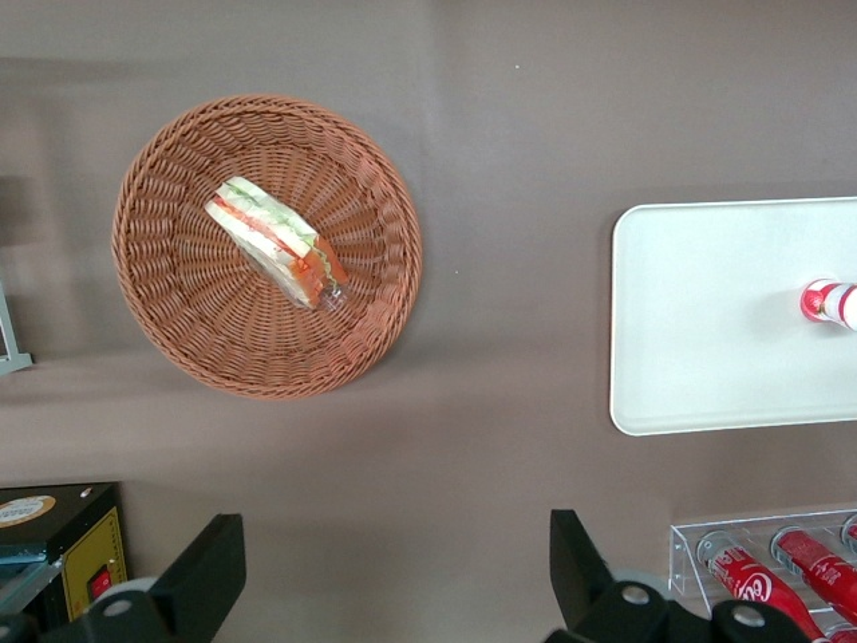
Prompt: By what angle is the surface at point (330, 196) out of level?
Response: Approximately 1 degree.

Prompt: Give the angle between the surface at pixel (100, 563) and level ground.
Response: Approximately 87 degrees.

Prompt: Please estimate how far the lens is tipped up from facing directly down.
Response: Approximately 9 degrees.

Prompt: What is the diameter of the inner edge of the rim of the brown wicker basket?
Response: Approximately 10.7in.

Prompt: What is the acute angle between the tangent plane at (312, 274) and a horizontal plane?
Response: Approximately 76 degrees.

